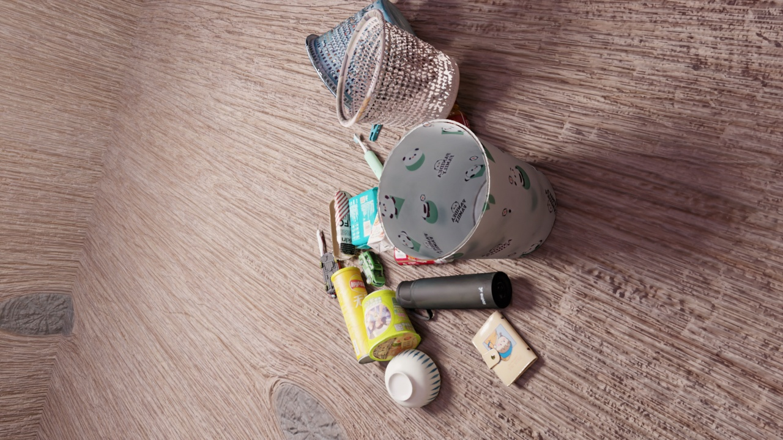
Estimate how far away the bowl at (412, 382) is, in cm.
113.1
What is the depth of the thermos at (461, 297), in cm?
110.4
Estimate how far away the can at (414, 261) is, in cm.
116.7
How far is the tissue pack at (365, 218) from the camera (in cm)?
129.8
